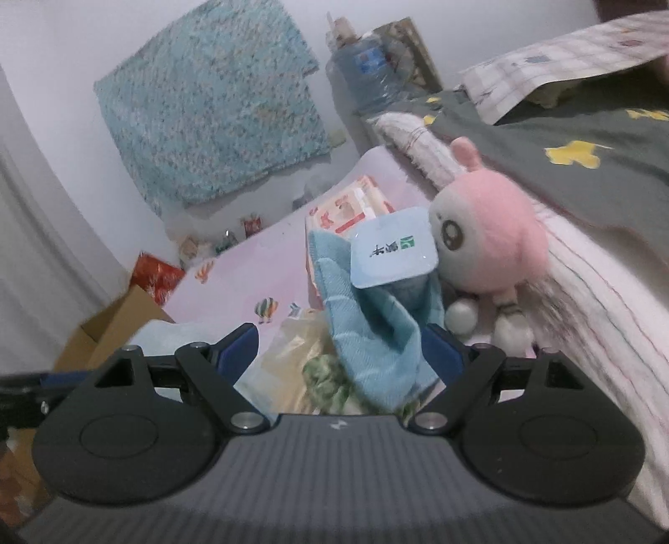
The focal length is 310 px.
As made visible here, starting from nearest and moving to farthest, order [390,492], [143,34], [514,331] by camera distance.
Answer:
[390,492], [514,331], [143,34]

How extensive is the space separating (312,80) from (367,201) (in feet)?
4.77

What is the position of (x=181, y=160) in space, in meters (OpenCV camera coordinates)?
(-0.923, -0.566, 1.627)

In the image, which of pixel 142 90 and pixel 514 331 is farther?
pixel 142 90

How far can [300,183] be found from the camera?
5.910 ft

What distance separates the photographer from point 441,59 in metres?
1.38

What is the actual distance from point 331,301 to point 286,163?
1655mm

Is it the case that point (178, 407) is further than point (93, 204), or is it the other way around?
point (93, 204)

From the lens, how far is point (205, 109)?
151.1cm

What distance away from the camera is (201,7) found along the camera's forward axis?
1202 mm

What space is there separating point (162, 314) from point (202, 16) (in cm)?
171.4

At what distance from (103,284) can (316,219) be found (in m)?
1.60

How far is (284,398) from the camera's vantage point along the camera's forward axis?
0.23m

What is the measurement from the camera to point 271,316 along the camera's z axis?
38.8 cm

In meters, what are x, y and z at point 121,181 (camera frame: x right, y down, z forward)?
(-1.330, -0.463, 1.552)

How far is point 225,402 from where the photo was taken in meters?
0.06

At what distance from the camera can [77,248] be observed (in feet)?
4.08
